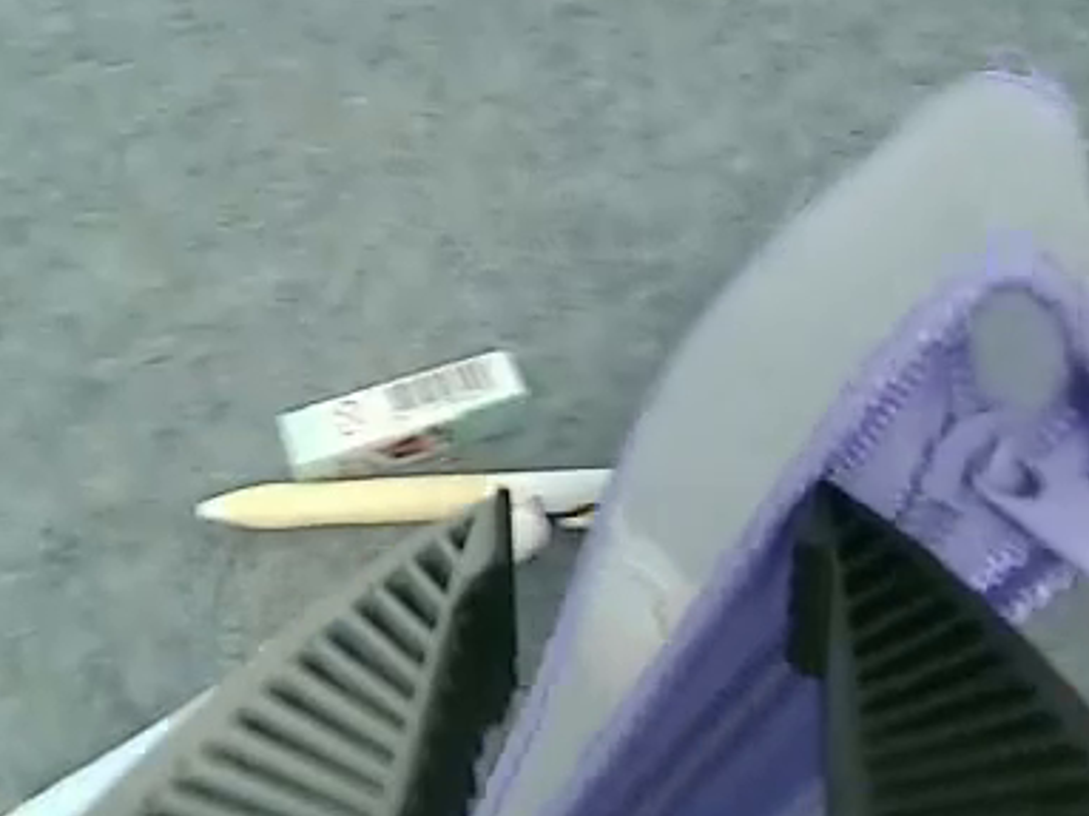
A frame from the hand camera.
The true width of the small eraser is 2.2 centimetres.
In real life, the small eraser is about 6.0 centimetres long.
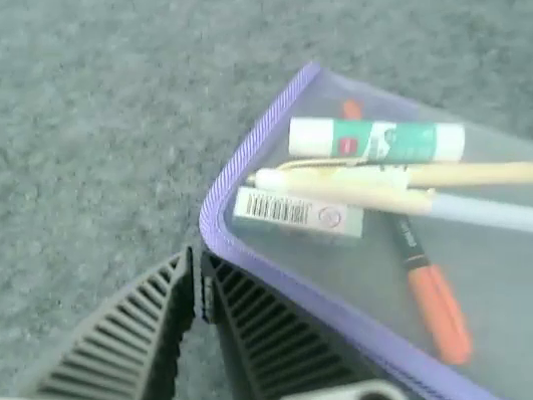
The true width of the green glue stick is 1.8 centimetres.
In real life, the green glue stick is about 8.1 centimetres long.
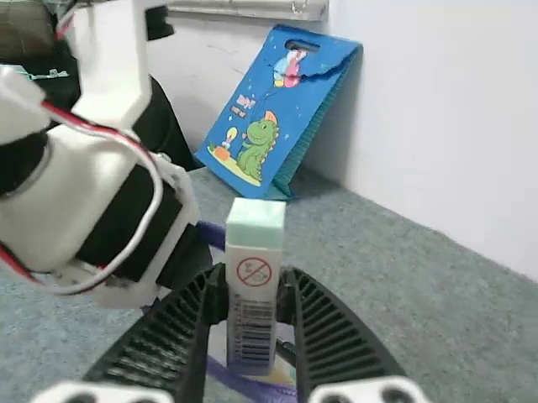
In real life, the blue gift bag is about 25.8 centimetres long.
